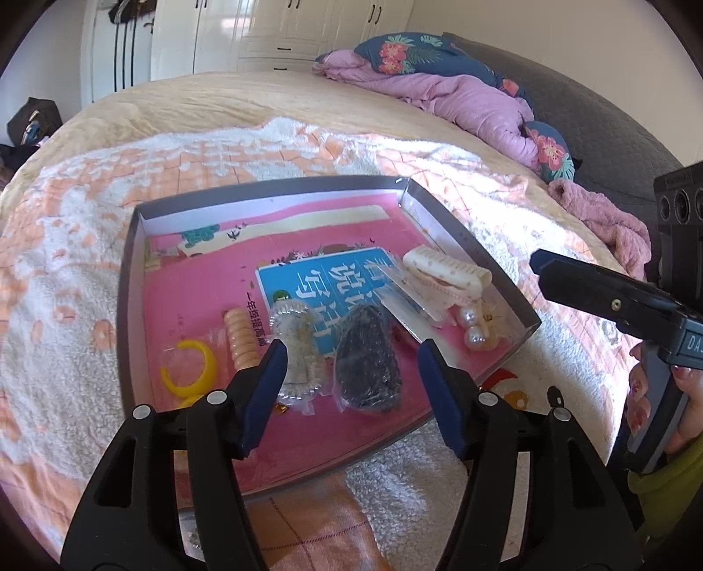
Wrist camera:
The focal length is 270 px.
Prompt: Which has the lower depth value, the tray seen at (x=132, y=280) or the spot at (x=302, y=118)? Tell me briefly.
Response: The tray seen at (x=132, y=280), by the look of it.

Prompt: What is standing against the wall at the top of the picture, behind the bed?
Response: It is a white wardrobe with cupboard doors and dark handles.

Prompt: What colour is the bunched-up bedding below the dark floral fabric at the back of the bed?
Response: Light pinkish purple

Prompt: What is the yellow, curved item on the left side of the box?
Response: A ring-shaped hair tie or band

